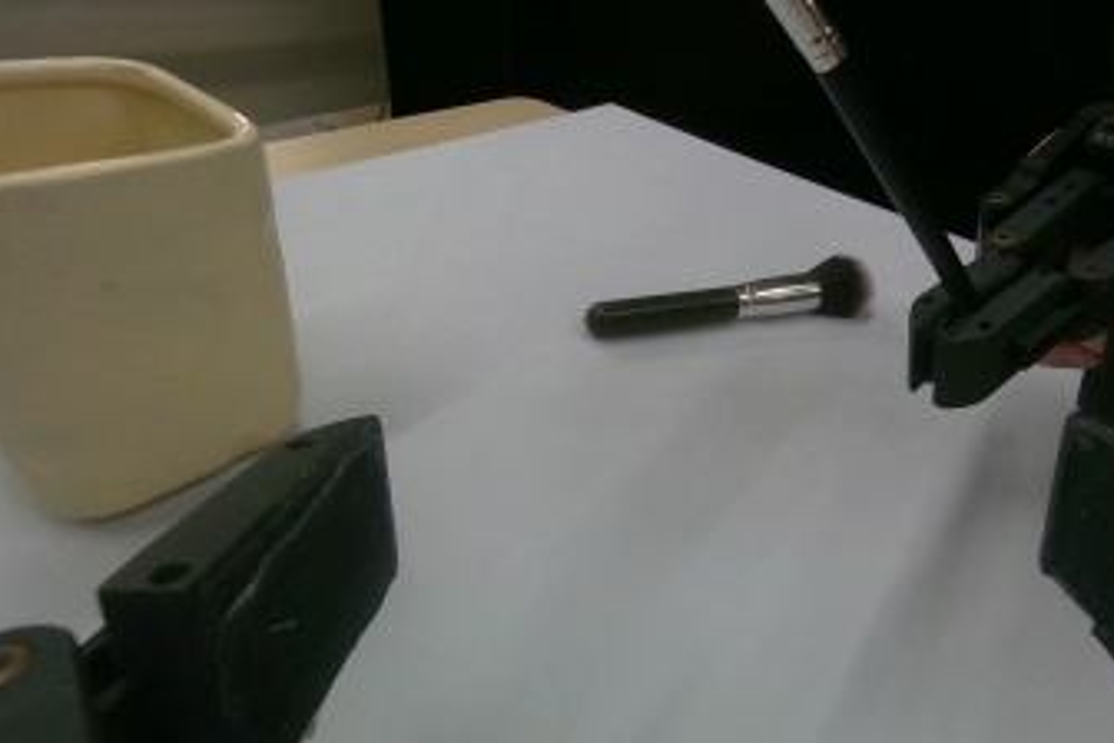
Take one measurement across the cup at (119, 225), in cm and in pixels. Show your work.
Actual size ≈ 13.6 cm
Endpoints: (119, 61), (119, 512)
Size in the image = 512 − 61 = 451 px
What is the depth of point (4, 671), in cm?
5.6
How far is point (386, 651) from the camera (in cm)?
19.9
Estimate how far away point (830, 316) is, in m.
0.392
